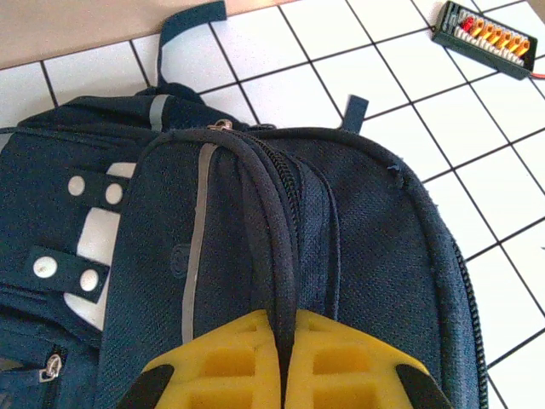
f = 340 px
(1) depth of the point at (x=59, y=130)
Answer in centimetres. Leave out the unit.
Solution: 28.7
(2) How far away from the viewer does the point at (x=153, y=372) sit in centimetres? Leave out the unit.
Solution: 6.1
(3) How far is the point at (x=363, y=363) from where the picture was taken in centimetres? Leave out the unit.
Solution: 6.7
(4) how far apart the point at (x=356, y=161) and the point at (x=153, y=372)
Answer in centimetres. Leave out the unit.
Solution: 9.2
